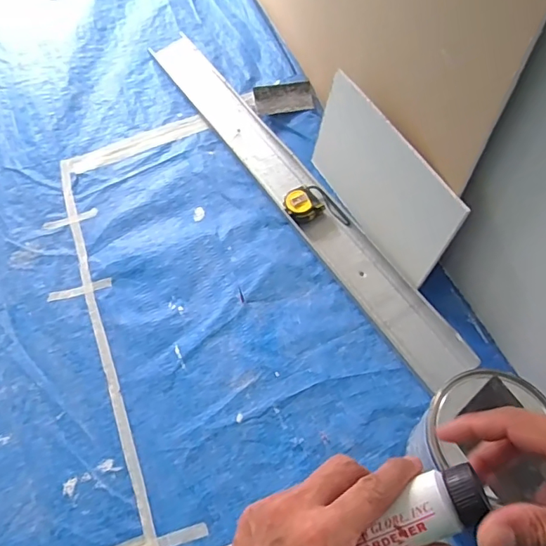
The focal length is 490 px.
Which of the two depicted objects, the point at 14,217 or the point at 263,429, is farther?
the point at 14,217

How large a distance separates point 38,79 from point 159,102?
1.105 feet

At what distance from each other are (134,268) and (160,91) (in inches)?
20.19

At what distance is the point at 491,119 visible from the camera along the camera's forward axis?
2.100ft

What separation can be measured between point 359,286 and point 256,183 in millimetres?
318

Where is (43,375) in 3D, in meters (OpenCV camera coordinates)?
(-0.400, 0.179, 0.898)

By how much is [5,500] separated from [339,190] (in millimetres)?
784

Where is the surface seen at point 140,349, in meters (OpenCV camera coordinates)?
(-0.235, 0.136, 0.902)

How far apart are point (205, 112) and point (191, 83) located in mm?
97

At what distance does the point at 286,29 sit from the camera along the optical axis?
124.6cm

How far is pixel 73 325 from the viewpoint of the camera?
3.082 ft

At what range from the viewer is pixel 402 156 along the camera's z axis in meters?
0.816

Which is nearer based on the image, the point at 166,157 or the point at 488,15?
the point at 488,15

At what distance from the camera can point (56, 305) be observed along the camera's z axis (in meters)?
0.965

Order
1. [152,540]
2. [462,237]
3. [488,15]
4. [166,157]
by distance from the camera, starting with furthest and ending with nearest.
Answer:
[166,157] > [462,237] > [152,540] > [488,15]

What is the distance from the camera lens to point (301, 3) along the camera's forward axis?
1135mm

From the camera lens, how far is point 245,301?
922mm

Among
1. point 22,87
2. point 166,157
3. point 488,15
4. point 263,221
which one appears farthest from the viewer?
point 22,87

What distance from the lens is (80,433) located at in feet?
2.766

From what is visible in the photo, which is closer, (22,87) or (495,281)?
(495,281)

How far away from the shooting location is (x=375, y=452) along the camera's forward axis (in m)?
0.780

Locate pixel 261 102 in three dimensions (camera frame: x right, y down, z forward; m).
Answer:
(-0.025, -0.394, 1.125)

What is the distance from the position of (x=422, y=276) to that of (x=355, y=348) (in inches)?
6.80
